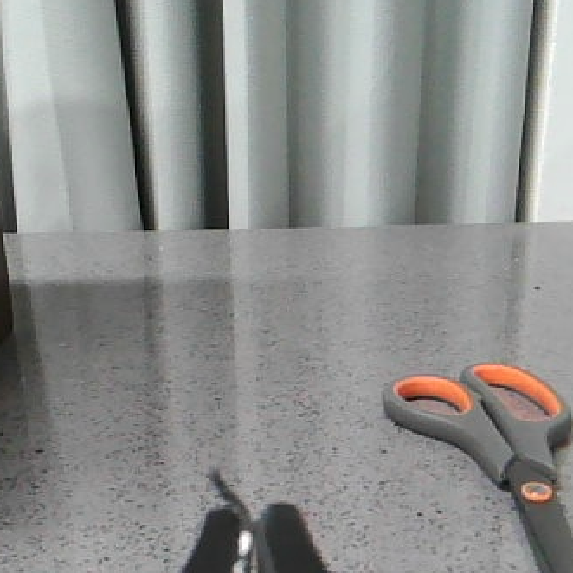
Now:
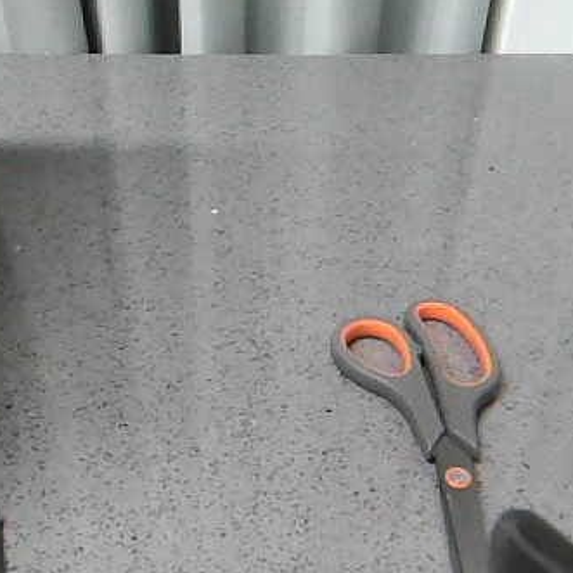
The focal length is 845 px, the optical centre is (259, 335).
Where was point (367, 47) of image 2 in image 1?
[405, 221]
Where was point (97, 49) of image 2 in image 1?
[152, 228]
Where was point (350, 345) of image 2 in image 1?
[404, 399]
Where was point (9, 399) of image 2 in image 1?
[40, 445]
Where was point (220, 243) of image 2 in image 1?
[265, 338]
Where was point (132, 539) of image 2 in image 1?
[164, 550]
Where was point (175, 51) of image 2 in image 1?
[224, 227]
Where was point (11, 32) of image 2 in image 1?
[73, 212]
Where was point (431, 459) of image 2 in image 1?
[504, 483]
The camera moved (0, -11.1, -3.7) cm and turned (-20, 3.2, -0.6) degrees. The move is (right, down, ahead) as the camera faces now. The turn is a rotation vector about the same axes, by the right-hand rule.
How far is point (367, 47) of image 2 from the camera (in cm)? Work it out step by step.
Same point in image 1: (405, 221)
Lens distortion: small
With the camera's turn undone = (405, 221) rotated by (20, -3.2, 0.6) degrees = (374, -104)
Parallax in y = -104 - 47 = -151 px
Pixels from centre = -104 - 335 = -439 px
Depth = (focal length * move down - pixels from centre * move ahead) / parallax = (845 * (-11.1) - (-439) * (-3.7)) / (-151) = (-9379.5 - 1624.3) / (-151) = -11003.8 / (-151) = 72.9 cm
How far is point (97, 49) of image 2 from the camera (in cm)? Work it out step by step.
Same point in image 1: (152, 228)
Lens distortion: small
With the camera's turn undone = (152, 228) rotated by (20, -3.2, 0.6) degrees = (91, -104)
Parallax in y = -104 - 49 = -153 px
Pixels from centre = -104 - 335 = -439 px
Depth = (focal length * move down - pixels from centre * move ahead) / parallax = (845 * (-11.1) - (-439) * (-3.7)) / (-153) = (-9379.5 - 1624.3) / (-153) = -11003.8 / (-153) = 71.9 cm
